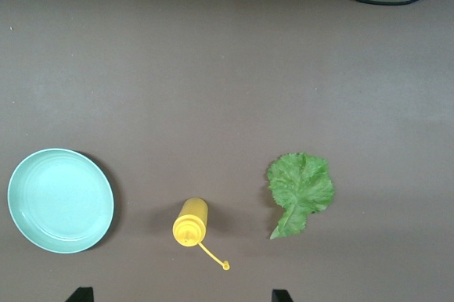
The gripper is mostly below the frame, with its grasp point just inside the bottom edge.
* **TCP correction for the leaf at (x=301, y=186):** right 18.9 centimeters and up 1.4 centimeters
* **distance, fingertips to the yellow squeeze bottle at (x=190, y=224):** 26.3 centimeters
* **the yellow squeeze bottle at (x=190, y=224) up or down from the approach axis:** down
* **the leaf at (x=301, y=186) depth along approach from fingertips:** 38.7 centimeters
